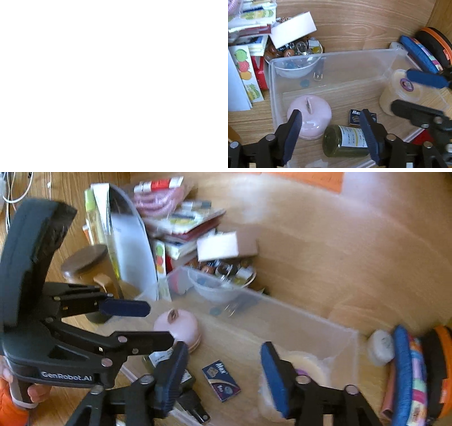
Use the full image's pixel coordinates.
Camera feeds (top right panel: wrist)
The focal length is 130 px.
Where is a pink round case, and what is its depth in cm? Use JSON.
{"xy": [313, 118], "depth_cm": 15.4}
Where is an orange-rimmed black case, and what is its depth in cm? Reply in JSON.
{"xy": [436, 46], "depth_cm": 28.8}
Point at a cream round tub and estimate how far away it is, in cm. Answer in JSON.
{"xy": [399, 91], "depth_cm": 17.7}
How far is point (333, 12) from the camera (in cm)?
25.3
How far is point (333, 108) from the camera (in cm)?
21.7
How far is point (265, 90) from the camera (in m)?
0.216
